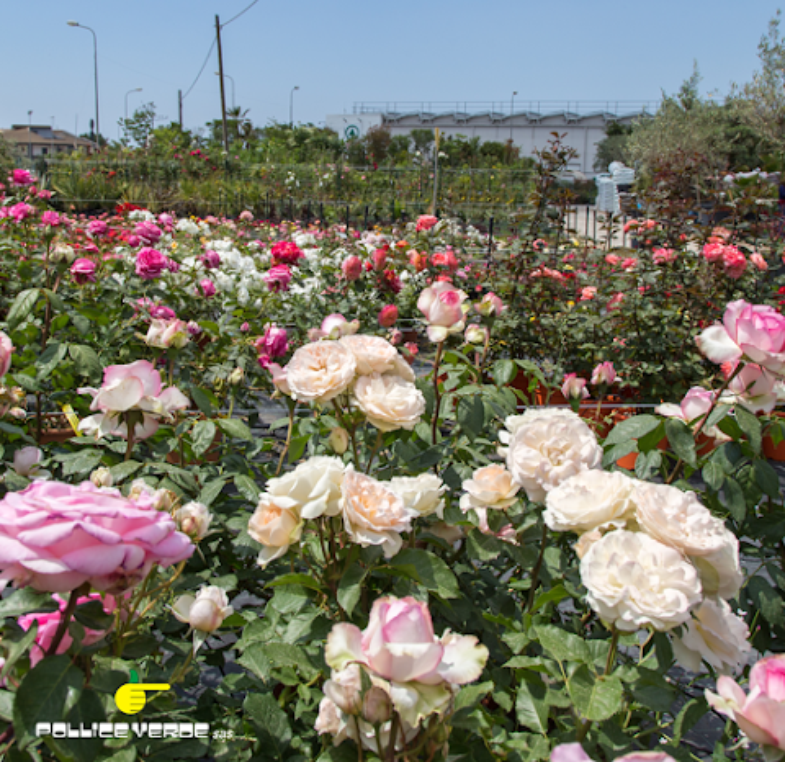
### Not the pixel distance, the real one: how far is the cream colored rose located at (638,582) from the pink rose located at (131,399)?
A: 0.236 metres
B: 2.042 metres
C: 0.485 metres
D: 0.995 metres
C

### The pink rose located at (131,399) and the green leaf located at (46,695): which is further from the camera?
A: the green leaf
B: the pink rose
B

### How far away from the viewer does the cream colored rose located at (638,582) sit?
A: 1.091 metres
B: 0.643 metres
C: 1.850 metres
B

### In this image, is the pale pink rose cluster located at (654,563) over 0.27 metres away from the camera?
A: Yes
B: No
A

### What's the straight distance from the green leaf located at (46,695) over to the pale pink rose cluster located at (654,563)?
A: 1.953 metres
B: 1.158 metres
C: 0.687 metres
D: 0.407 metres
D

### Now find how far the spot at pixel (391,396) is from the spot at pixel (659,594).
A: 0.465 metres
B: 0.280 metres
B

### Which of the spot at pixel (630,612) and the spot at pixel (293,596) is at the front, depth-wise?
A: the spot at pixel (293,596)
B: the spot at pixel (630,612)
B

